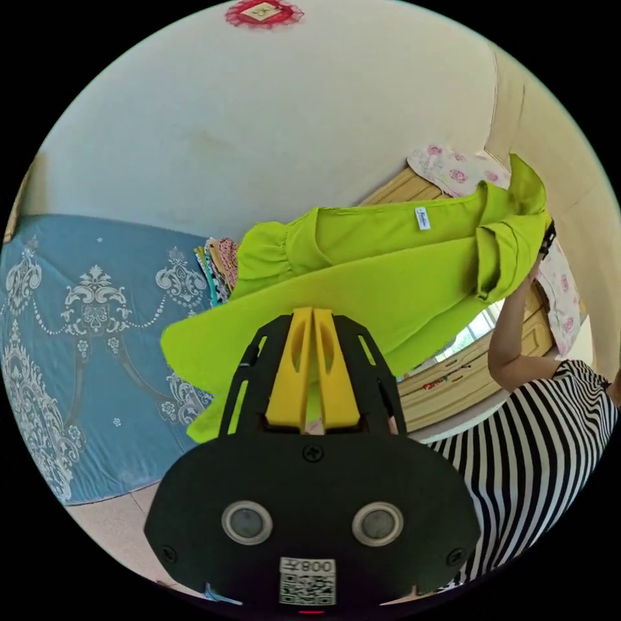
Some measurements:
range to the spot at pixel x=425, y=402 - 118.5 centimetres
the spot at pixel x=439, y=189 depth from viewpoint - 96.2 centimetres
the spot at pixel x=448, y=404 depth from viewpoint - 110.8 centimetres
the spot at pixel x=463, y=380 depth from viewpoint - 104.4 centimetres
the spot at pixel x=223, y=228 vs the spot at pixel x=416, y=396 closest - The spot at pixel x=223, y=228
